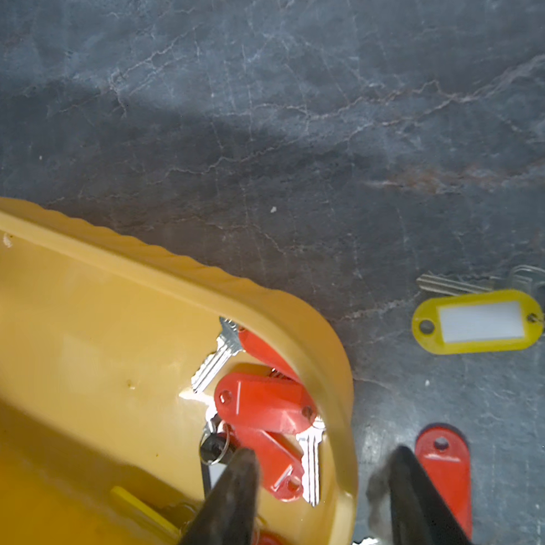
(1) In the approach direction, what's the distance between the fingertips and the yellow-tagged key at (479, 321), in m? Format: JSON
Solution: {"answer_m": 0.058}
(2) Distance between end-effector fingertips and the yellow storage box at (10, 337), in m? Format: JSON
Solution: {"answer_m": 0.213}
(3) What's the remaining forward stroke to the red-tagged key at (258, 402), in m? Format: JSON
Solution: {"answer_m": 0.056}
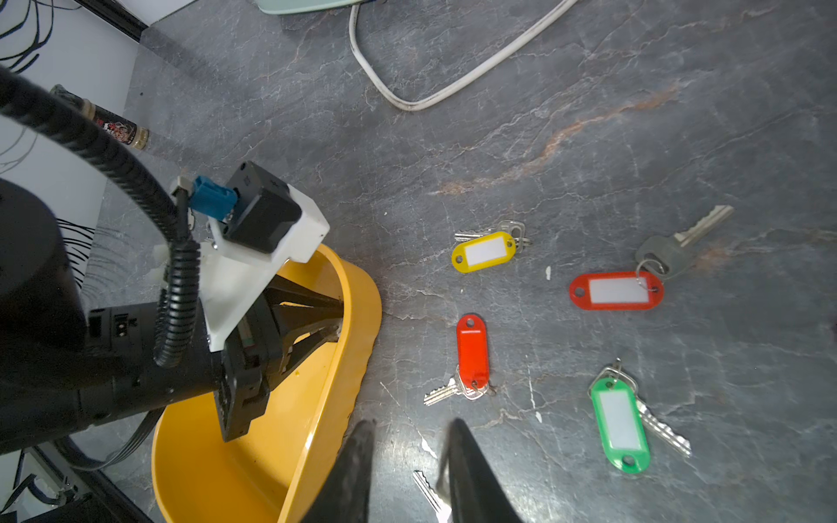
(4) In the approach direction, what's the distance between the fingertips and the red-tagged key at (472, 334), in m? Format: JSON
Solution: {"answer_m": 0.109}
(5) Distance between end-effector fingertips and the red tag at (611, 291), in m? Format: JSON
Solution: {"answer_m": 0.158}
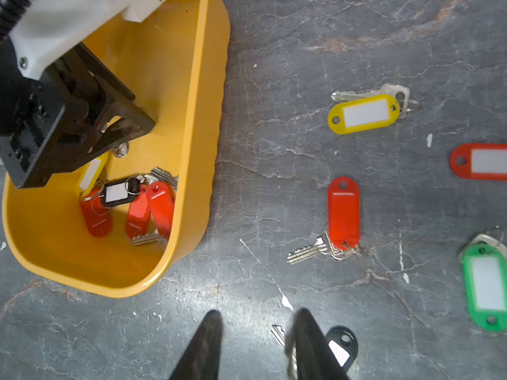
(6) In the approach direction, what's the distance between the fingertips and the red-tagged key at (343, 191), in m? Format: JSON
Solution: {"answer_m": 0.101}
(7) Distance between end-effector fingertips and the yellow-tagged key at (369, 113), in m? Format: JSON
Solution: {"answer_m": 0.151}
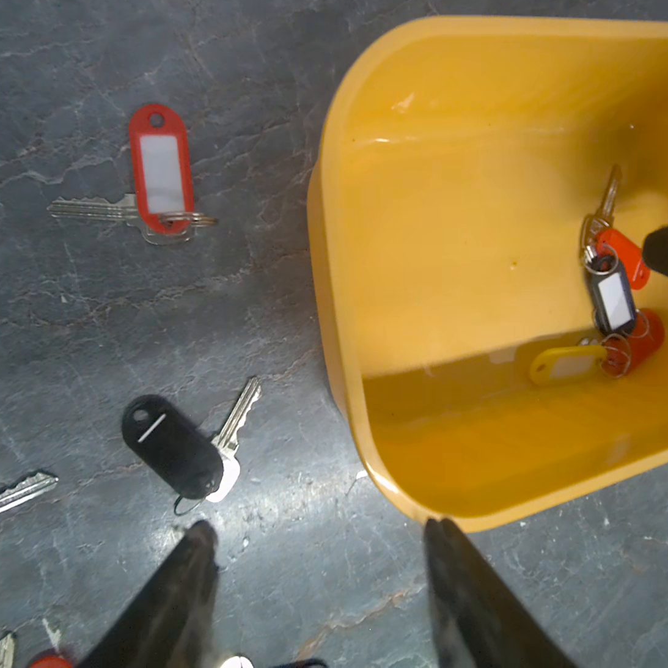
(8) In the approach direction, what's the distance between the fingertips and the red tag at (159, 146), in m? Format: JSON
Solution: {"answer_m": 0.115}
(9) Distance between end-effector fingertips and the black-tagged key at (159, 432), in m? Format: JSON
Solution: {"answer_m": 0.102}
